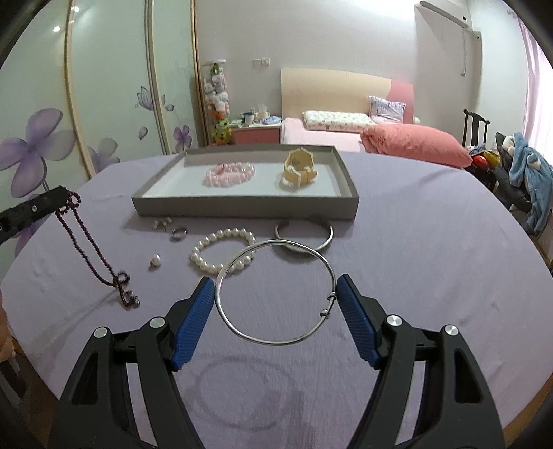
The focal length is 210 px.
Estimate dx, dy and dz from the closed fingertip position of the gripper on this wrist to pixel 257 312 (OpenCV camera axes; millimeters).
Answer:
(-17, 40, 45)

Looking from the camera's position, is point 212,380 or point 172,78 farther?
point 172,78

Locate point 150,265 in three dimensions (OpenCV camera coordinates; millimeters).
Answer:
(-146, 48, 215)

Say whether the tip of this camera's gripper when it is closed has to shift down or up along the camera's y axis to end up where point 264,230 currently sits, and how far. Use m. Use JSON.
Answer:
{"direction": "up", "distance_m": 0.029}

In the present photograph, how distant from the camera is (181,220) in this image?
28.2 cm

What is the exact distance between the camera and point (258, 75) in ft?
5.96

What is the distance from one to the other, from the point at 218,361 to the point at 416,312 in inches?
7.07

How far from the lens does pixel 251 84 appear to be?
187.4cm

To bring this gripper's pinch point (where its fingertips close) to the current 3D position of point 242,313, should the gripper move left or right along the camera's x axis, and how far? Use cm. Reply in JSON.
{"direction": "left", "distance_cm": 3.0}

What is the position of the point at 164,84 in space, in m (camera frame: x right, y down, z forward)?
(-0.892, -1.126, 1.262)

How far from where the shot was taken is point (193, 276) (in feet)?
0.67

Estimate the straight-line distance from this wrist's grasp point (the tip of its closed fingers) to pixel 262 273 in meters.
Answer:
0.08

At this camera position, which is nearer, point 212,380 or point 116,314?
point 212,380

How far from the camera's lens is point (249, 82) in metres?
1.86

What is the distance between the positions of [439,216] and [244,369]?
34.1 cm

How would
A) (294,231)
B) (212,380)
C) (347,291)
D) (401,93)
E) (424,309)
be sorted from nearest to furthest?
(347,291), (212,380), (424,309), (294,231), (401,93)

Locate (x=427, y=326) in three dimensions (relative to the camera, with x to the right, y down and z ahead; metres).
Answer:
(0.140, 0.094, 0.143)

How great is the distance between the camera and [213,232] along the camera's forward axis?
0.26 metres

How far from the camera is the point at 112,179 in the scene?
1.463 ft

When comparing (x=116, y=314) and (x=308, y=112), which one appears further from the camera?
(x=308, y=112)

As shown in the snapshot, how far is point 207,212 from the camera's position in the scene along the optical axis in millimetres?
277

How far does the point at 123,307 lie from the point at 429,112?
9.711ft

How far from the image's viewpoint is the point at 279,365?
0.14 metres

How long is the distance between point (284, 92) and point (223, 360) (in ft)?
7.43

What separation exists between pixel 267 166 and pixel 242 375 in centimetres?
35.7

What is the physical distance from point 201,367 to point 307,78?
230.9 centimetres

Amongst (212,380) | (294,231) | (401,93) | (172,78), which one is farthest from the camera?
(401,93)
